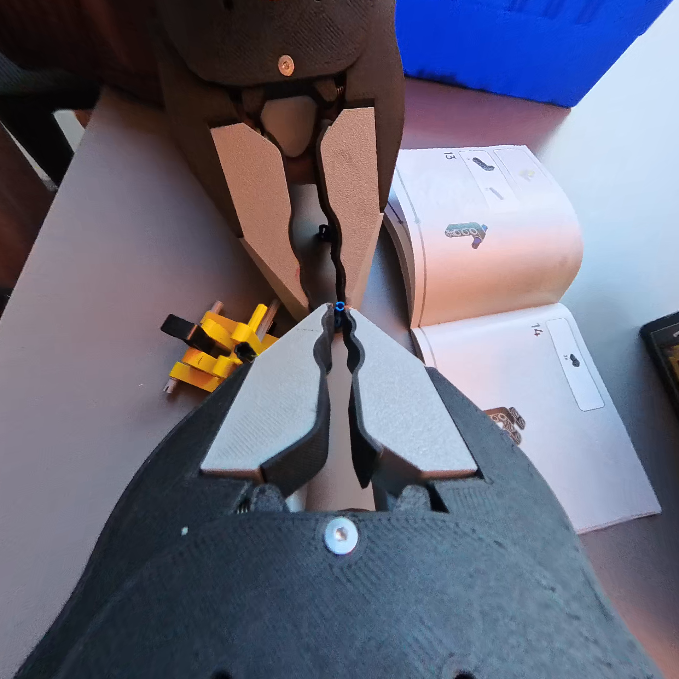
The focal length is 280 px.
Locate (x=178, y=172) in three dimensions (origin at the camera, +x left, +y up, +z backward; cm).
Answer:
(11.4, 11.8, -20.1)

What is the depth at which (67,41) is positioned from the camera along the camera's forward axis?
7.59 inches

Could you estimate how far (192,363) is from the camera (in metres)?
0.14

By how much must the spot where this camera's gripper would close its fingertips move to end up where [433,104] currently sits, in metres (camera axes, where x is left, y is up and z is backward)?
(-0.080, 0.185, -0.088)

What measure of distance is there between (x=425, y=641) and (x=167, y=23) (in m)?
0.17

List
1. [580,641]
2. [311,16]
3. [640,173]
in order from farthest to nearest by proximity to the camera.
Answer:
1. [640,173]
2. [311,16]
3. [580,641]

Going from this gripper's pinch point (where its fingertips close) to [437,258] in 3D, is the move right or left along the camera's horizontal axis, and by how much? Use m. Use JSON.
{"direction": "right", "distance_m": 0.053}

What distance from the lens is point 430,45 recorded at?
0.22 metres

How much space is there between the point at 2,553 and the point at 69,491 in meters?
0.03

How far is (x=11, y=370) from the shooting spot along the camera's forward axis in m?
0.15

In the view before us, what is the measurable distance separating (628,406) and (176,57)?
0.27 meters

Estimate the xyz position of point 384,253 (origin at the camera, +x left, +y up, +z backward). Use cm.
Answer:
(-3.0, 5.7, -19.0)

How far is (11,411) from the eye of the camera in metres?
0.14

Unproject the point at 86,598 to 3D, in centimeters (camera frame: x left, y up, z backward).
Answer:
(4.0, -4.1, -4.5)

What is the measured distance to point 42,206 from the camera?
0.765 feet

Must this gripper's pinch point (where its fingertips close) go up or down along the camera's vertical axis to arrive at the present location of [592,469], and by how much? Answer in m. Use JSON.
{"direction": "down", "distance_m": 0.083}

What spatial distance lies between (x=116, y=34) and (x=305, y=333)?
237mm

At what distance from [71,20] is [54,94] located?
0.16 meters

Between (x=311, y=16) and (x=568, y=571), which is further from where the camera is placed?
(x=311, y=16)

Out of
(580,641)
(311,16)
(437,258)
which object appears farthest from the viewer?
(437,258)

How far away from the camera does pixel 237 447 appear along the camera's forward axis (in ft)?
0.23

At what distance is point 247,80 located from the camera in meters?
0.10

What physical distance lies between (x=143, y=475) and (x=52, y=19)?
0.978 feet

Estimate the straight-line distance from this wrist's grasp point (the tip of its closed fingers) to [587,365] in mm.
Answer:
152

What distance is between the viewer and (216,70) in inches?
3.96

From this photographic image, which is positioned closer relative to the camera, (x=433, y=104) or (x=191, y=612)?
(x=191, y=612)

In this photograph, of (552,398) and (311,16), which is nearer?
(311,16)
